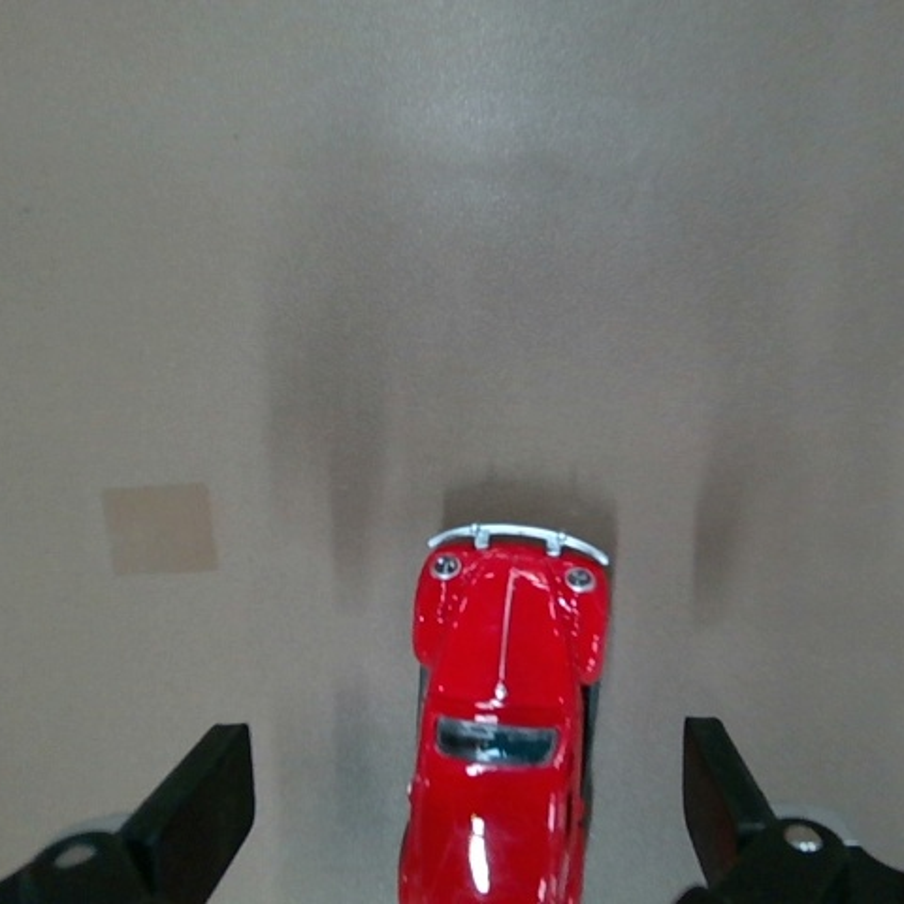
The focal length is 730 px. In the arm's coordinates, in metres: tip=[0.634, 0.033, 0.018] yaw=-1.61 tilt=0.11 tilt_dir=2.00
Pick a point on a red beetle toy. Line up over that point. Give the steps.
Red beetle toy: at (503, 707)
Spot straight below the gripper: (472, 736)
Error right in the picture ≈ 0.009 m
Error up in the picture ≈ 0.011 m
Picture right, in the arm's axes = (cos(yaw), sin(yaw)) = (cos(-1.61), sin(-1.61)) = (-0.039, -0.999)
Picture up, in the arm's axes = (-sin(yaw), cos(yaw)) = (0.999, -0.039)
Move = error right × picture right + error up × picture up = 0.009 × (-0.039, -0.999) + 0.011 × (0.999, -0.039) = (0.011, -0.009) m
New position = tip + move = (0.634, 0.033) + (0.011, -0.009) = (0.645, 0.024) m
Length of the move = √(0.011² + (-0.009)²) = 0.014 m
Already lined up (within 0.02 m)? 0.014 < 0.02, so yes
